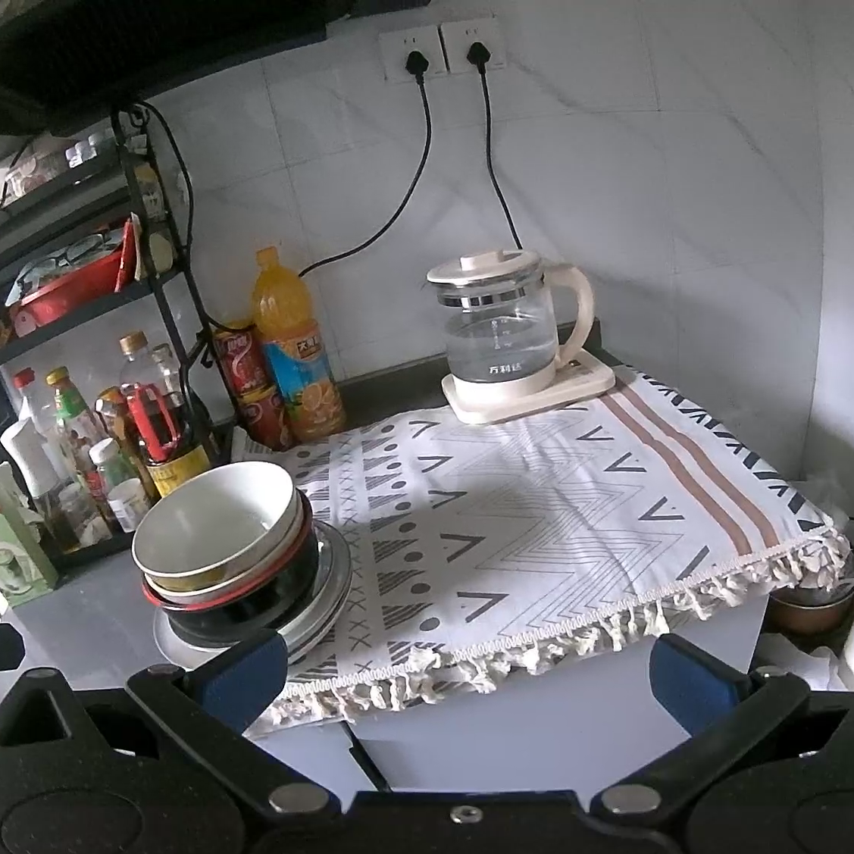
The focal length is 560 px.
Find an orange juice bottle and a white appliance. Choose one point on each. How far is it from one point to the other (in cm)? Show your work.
Orange juice bottle: at (288, 326), depth ≈ 67.6 cm
White appliance: at (511, 367), depth ≈ 68.3 cm
Offset in the image plane ≈ 29.1 cm
Depth offset = 68.3 − 67.6 = 0.7 cm
Total distance = √(offset in the image plane² + depth offset²) = √(29.1² + 0.7²) = 29.1 cm
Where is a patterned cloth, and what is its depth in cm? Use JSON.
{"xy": [536, 542], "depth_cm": 51.9}
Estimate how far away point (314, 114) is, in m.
0.60
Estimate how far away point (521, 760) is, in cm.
57.8
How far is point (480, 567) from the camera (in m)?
0.51
